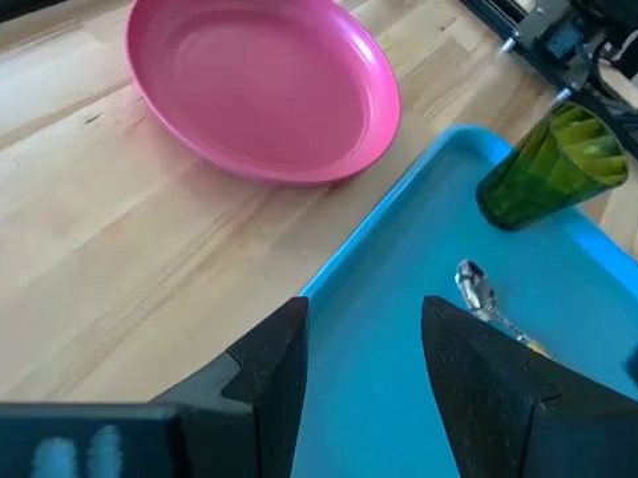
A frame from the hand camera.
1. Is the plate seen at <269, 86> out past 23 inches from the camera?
No
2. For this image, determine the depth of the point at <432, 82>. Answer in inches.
Roughly 20.4 inches
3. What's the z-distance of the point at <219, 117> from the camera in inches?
Roughly 14.8 inches
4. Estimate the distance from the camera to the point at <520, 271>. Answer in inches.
Roughly 17.0 inches
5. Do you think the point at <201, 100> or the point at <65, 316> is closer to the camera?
The point at <65, 316>
